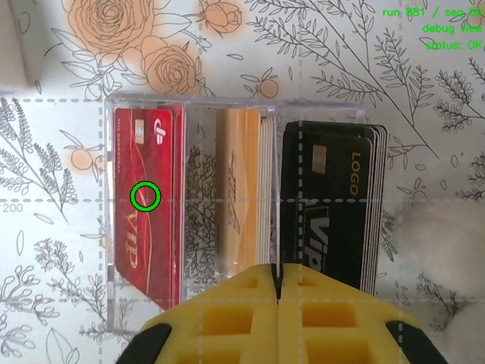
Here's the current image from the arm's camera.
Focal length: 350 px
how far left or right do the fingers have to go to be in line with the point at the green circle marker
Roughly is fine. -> Left 2 inches.
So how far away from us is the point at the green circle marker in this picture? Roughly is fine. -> Roughly 6 inches.
